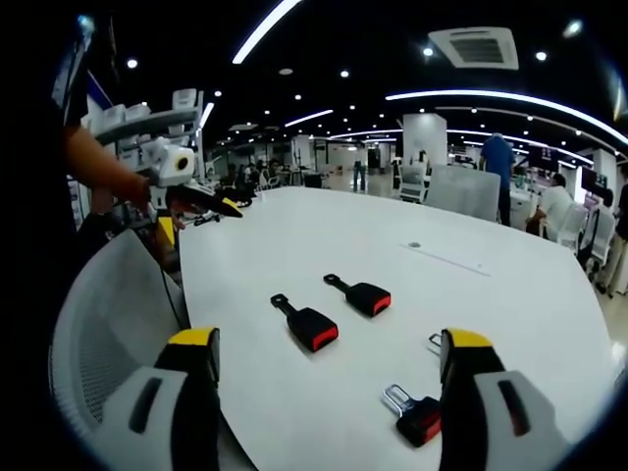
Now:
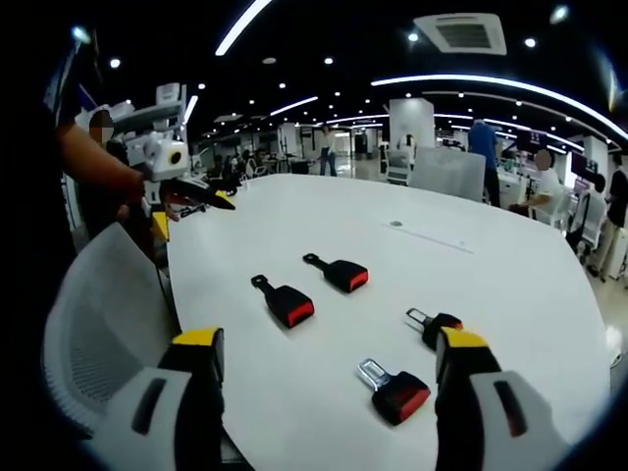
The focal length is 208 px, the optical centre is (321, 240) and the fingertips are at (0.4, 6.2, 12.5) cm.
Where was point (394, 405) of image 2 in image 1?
[419, 429]
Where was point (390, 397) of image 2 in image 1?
[415, 422]
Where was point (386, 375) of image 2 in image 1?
[410, 400]
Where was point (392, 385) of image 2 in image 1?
[417, 410]
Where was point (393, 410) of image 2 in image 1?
[418, 433]
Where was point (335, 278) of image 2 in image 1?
[357, 301]
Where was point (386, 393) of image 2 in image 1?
[411, 419]
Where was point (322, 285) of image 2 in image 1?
[344, 307]
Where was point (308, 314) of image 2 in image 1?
[332, 338]
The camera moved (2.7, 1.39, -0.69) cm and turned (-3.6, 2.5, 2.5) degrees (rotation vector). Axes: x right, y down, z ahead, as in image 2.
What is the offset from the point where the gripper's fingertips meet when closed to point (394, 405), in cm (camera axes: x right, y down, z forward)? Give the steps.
In image 1: (419, 429)
Lens distortion: too large to triangulate
Depth ≈ 13.9 cm
Right of the camera ≈ 6.8 cm
Down from the camera ≈ 15.5 cm
From the fingertips = (right, down, depth) - fingertips = (6.8, 15.5, 13.9) - (0.4, 6.2, 12.5) = (6.4, 9.3, 1.4) cm
Between the fingers? no
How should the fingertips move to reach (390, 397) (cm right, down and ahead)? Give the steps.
In image 1: (415, 422)
Lens distortion: too large to triangulate
Depth ≈ 14.8 cm
Right of the camera ≈ 6.5 cm
Down from the camera ≈ 15.1 cm
From the fingertips = (right, down, depth) - fingertips = (6.5, 15.1, 14.8) - (0.4, 6.2, 12.5) = (6.1, 8.9, 2.3) cm
Between the fingers? no
